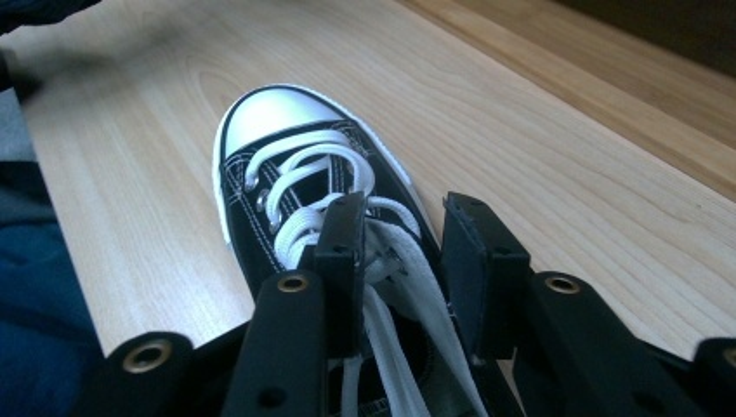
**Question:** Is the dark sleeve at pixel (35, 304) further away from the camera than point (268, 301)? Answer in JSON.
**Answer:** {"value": true}

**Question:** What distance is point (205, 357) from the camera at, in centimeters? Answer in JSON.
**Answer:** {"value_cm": 6.3}

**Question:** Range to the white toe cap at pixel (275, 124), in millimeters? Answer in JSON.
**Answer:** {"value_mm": 181}

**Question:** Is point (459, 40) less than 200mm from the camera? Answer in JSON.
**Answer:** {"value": false}

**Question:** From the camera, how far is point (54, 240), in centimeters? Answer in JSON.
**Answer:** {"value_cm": 23.8}

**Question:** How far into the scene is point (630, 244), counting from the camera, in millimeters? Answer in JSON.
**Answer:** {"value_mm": 180}

